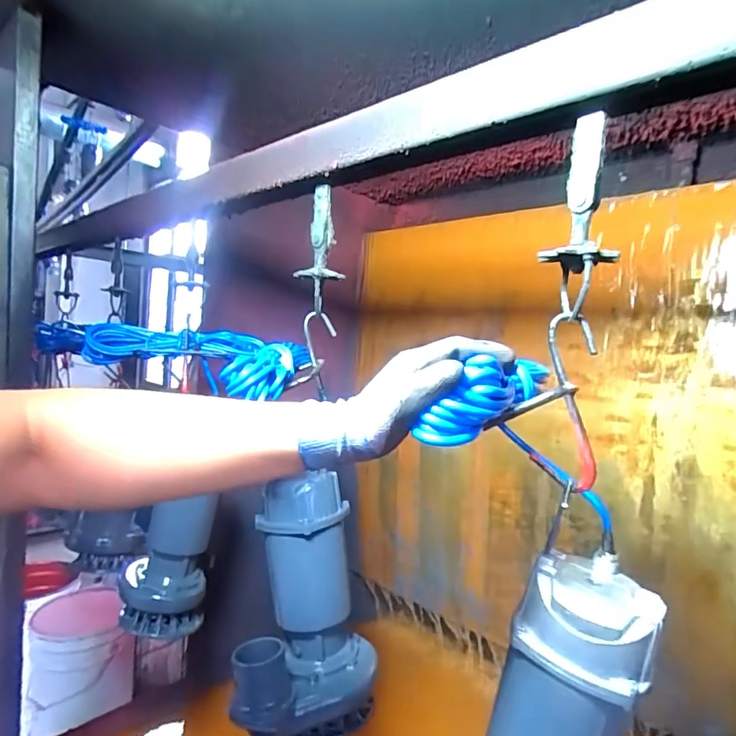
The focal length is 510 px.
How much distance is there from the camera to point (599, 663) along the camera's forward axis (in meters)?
0.474

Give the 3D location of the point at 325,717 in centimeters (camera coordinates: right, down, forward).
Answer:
(-6.0, 49.7, 72.2)

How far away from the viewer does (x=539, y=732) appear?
1.640 ft

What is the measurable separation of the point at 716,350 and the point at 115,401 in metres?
1.141

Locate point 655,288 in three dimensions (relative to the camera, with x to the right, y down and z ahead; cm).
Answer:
(65.8, -18.1, 115.9)

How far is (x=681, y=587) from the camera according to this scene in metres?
1.086

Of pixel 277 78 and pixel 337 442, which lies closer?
pixel 337 442

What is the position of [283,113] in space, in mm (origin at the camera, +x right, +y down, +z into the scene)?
(-190, -571, 1140)

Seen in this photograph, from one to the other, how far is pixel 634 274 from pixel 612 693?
95.9 cm

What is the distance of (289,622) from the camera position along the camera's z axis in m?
0.765

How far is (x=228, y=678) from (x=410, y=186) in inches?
65.56

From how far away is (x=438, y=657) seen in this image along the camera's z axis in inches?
67.57

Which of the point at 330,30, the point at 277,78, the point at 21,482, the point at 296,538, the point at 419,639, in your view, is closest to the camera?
the point at 21,482

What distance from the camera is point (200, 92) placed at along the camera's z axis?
41.96 inches

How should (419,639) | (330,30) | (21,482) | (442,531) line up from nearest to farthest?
(21,482) → (330,30) → (442,531) → (419,639)

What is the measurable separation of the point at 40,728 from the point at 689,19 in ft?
6.365

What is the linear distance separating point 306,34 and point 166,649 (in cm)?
177.4

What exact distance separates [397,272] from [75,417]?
52.91 inches

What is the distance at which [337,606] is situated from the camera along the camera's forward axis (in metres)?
0.773

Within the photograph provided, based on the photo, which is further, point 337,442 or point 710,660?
point 710,660

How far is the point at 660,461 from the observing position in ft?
3.665

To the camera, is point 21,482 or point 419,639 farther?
point 419,639

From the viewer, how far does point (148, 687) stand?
5.235ft
